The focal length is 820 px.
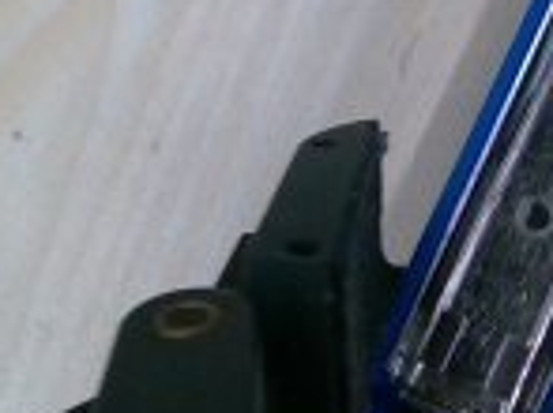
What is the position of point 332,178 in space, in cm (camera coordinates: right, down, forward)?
(0.6, -0.3, 9.0)

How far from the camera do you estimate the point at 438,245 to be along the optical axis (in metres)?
0.106

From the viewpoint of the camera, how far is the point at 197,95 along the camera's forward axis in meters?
0.154

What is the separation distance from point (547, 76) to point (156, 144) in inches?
2.89

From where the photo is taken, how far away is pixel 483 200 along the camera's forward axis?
11.1 cm

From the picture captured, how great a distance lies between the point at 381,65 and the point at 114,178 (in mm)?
51

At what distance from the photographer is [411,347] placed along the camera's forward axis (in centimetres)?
10.6

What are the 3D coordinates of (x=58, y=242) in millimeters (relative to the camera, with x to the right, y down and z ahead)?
(-37, 6, 155)

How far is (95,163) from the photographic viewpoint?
15.6 cm

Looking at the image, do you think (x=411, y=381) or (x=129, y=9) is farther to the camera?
(x=129, y=9)

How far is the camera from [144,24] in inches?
6.29

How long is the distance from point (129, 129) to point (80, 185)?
0.043 ft

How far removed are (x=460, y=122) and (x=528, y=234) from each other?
0.126ft

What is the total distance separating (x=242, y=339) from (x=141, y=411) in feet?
0.034

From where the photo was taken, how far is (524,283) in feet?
0.352

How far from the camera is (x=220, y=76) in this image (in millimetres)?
154

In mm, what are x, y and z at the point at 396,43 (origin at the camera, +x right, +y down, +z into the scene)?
(22, -30, 147)

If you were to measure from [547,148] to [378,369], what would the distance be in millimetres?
38

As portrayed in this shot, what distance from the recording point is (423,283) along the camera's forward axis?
11.0cm
